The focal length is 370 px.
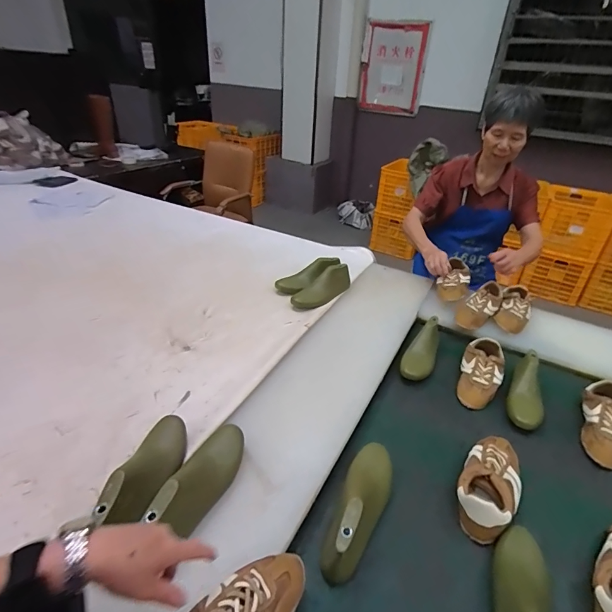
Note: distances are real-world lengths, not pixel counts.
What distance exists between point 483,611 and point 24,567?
590mm

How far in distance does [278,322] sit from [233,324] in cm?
12.6

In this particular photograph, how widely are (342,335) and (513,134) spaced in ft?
3.13

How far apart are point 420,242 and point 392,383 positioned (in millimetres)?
624

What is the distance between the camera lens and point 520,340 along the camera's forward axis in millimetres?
1072

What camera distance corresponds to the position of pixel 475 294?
1133 millimetres

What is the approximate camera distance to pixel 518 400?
2.873 ft

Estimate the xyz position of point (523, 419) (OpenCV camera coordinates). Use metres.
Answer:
(0.494, 0.256, 0.841)

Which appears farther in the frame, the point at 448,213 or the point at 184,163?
the point at 184,163

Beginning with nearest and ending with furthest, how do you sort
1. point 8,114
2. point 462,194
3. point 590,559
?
1. point 590,559
2. point 462,194
3. point 8,114

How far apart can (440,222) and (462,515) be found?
114.2 cm

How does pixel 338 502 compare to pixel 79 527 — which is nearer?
pixel 79 527

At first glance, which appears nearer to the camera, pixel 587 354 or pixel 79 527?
pixel 79 527

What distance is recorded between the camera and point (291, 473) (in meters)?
0.67

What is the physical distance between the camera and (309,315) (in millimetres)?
1102

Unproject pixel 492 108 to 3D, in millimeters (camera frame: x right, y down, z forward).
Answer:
(654, -693, 1256)

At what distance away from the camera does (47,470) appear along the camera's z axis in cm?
67.4

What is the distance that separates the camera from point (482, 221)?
1455 mm

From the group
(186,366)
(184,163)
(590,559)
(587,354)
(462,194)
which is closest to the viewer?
(590,559)

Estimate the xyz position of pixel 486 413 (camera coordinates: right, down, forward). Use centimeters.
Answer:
(42.5, 25.1, 87.3)

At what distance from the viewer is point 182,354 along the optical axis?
36.82 inches

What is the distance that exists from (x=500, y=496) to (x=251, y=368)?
0.56 m

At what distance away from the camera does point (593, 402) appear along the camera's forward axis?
33.84 inches
